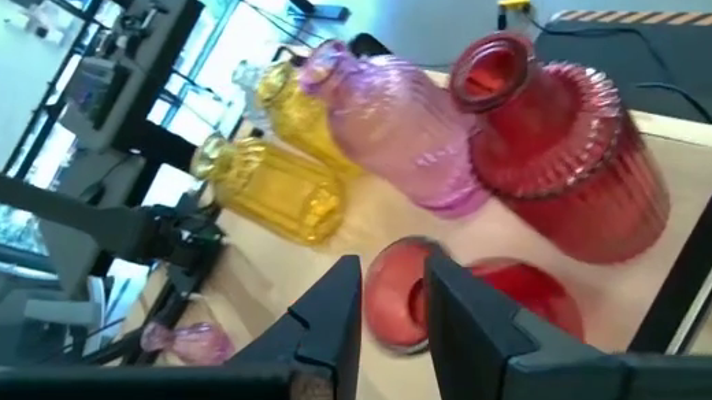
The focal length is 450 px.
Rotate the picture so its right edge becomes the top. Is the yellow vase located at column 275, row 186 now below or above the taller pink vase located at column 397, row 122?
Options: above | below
below
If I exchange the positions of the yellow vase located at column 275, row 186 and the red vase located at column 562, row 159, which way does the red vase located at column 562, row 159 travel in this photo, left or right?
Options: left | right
left
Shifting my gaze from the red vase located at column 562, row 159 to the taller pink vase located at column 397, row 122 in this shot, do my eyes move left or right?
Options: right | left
left
